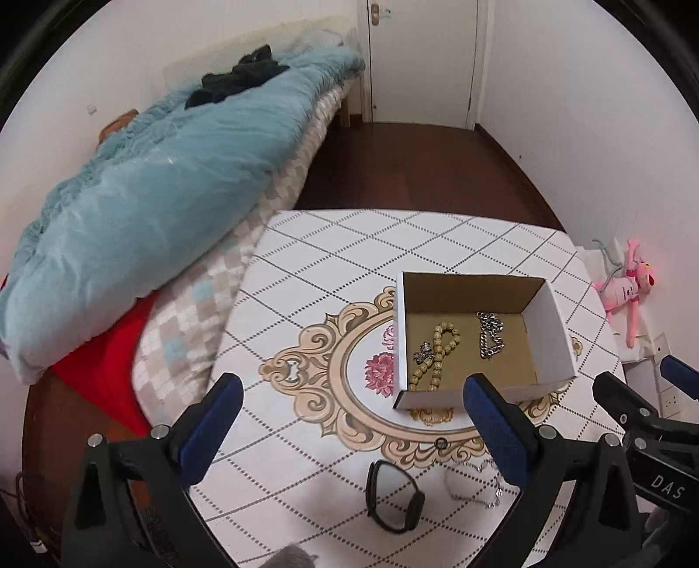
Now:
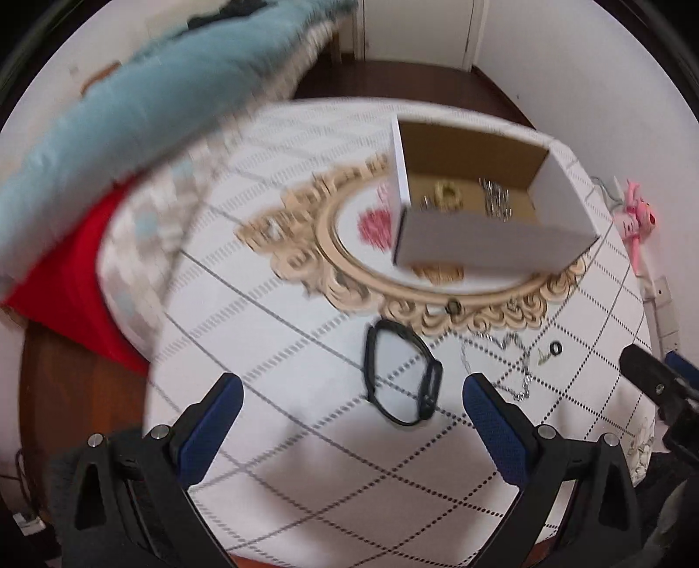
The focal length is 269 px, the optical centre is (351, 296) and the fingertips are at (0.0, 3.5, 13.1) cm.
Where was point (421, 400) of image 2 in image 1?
[409, 515]
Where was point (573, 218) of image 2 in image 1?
[556, 356]
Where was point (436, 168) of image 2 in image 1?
[436, 308]
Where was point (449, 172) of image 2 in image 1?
[449, 310]
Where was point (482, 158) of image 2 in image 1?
[480, 294]
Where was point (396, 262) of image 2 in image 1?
[396, 408]
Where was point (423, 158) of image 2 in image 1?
[425, 302]
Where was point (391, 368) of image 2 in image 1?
[388, 491]
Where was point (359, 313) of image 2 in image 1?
[364, 450]
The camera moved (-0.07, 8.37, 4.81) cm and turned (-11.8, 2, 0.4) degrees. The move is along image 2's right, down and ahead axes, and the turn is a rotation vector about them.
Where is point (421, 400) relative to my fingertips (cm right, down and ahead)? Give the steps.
Same point in image 1: (409, 515)
Lens distortion: too large to triangulate
Estimated depth ≈ 16.6 cm
Right of the camera ≈ 4.7 cm
Down from the camera ≈ 6.9 cm
Offset = (right, down, depth) - fingertips = (4.7, 6.9, 16.6) - (0.0, 3.5, 13.1) = (4.7, 3.4, 3.5) cm
Would the fingertips close on that exact spot? no
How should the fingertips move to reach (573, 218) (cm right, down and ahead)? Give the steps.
Same point in image 1: (556, 356)
Lens distortion: too large to triangulate
Estimated depth ≈ 17.6 cm
Right of the camera ≈ 20.4 cm
Down from the camera ≈ -7.2 cm
Offset = (right, down, depth) - fingertips = (20.4, -7.2, 17.6) - (0.0, 3.5, 13.1) = (20.4, -10.7, 4.5) cm
Would the fingertips close on that exact spot? no
